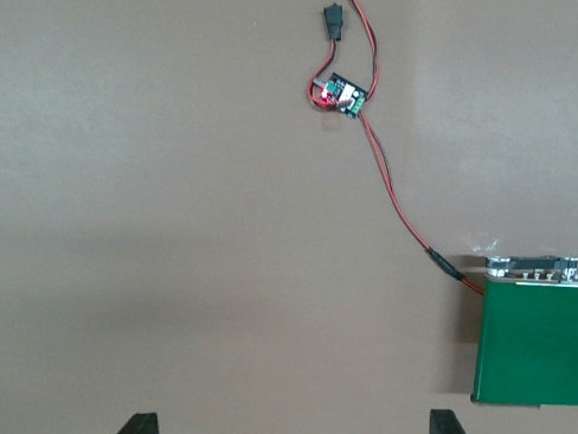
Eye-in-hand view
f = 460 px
The small circuit board located at (339, 94) appears at a camera distance of 0.549 meters.
Point (278, 332) lies at a distance from the small circuit board located at (339, 94) of about 0.307 meters.
The depth of point (278, 332) is 0.593 meters.
The depth of point (357, 93) is 0.546 meters.
Seen from the camera, point (96, 32) lies at a depth of 0.569 meters.
The distance between the lens and point (487, 368) is 0.513 meters.
In this image, the depth of point (550, 97) is roughly 0.546 meters.
The depth at point (488, 274) is 0.511 meters.
